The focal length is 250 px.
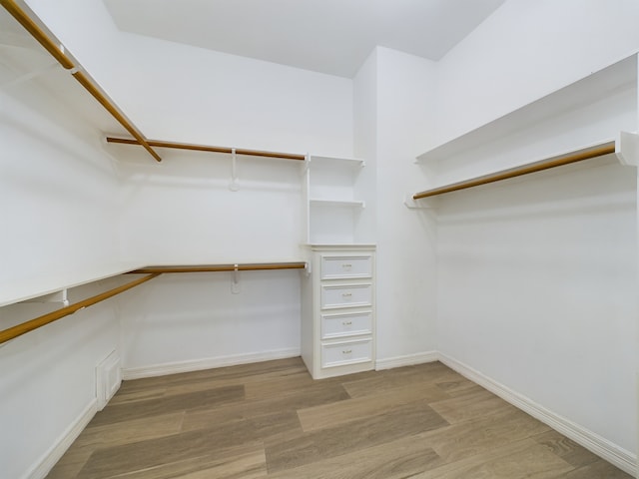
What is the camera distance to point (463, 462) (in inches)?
47.1

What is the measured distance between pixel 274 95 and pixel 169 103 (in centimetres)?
88

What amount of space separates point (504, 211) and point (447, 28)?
4.88 feet

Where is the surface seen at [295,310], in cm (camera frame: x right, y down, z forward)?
(-23, 66, 235)

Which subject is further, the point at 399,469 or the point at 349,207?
the point at 349,207

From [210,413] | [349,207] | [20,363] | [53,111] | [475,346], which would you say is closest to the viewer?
[20,363]

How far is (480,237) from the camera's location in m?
1.89

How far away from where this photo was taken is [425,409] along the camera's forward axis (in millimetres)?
1572

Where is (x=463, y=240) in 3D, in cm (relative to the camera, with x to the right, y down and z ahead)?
(116, 1, 203)

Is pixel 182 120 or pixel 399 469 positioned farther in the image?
pixel 182 120

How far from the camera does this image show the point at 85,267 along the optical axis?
4.85 ft

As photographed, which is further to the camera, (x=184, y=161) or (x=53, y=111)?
(x=184, y=161)

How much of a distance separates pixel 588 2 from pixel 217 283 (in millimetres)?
2888

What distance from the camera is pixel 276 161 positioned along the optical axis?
2.24m

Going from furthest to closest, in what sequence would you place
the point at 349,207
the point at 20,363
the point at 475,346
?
the point at 349,207 > the point at 475,346 > the point at 20,363

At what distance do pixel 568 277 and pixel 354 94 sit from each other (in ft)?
7.36

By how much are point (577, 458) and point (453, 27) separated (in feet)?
9.16

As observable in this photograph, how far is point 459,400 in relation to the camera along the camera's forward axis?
1669 mm

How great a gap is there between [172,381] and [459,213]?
2608mm

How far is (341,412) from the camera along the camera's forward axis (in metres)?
1.55

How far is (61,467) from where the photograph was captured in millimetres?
1176

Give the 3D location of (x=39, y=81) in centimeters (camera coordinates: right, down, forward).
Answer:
(-125, -70, 113)

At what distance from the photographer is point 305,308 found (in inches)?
86.4
